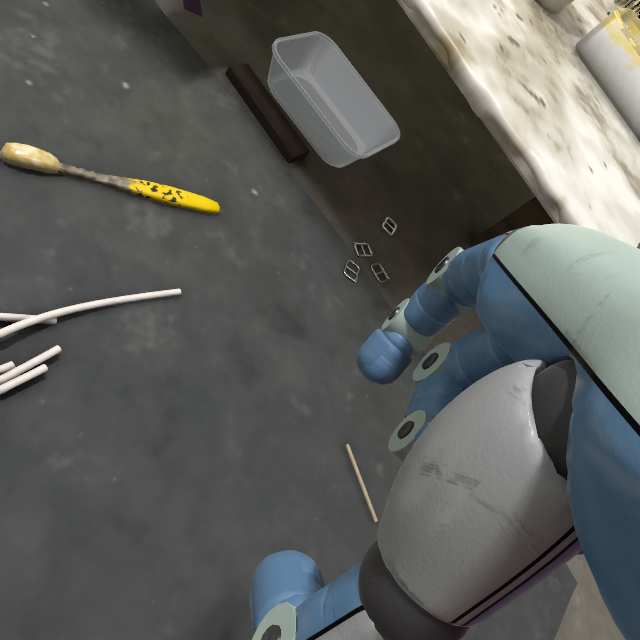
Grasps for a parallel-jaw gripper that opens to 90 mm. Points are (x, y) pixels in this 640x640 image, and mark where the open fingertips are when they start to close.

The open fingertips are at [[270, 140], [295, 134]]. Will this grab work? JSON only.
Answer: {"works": true}

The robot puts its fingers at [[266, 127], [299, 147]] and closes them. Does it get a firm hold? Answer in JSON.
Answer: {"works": false, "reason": "too_narrow"}

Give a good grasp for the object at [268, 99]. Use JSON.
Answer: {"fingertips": [[245, 114], [280, 107]]}

